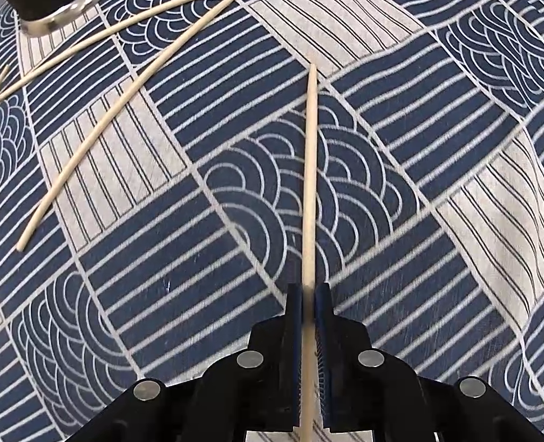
- I want to know how far the spot at (206,145) is from the spot at (149,357). Answer in inches. Digits only.
= 3.9
- From the camera's viewpoint, is the spot at (27,140) closer in than the spot at (149,357)?
= no
- Using depth, how far is the spot at (27,140) from the spot at (468,246)? Answer in inches. Digits only.
= 9.9
- camera distance: the spot at (123,382) less than the spot at (335,9)?
= yes
- Distance of the spot at (107,138) from the lens? Answer in inches. Digits only.
= 6.1
- Would you say the spot at (206,145) or the spot at (468,246) is farther from the camera?
= spot at (206,145)
